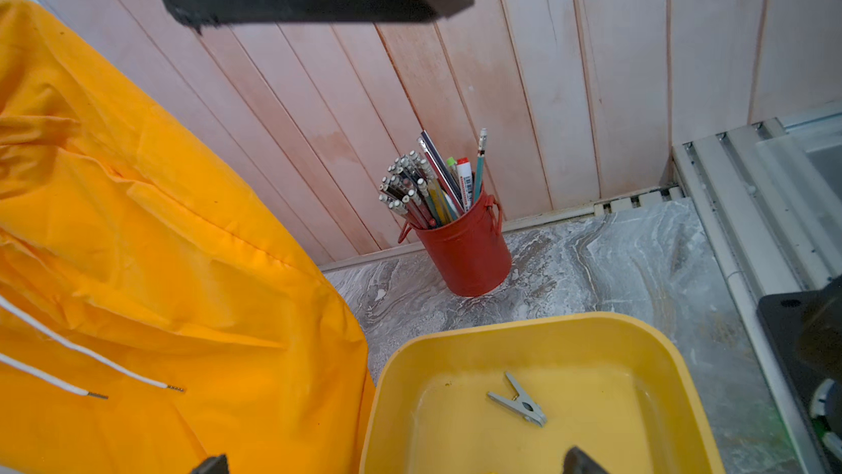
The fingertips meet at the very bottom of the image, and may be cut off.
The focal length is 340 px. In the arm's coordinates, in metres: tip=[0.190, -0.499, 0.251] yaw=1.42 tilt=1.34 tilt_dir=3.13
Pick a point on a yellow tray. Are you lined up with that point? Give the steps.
Yellow tray: at (521, 327)
Spot straight below the gripper: below the image
Error right in the image ≈ 0.029 m
Error up in the image ≈ 0.159 m
Image right, in the arm's axes = (cos(yaw), sin(yaw)) = (cos(1.42), sin(1.42)) = (0.150, 0.989)
Image up, in the arm's axes = (-sin(yaw), cos(yaw)) = (-0.989, 0.150)
Move = error right × image right + error up × image up = 0.029 × (0.150, 0.989) + 0.159 × (-0.989, 0.150) = (-0.153, 0.053) m
Target = tip + move = (0.190, -0.499) + (-0.153, 0.053) = (0.037, -0.446) m
Distance to move = √((-0.153)² + 0.053²) = 0.162 m
Lined up (within 0.02 m)? 0.162 ≥ 0.02, so no
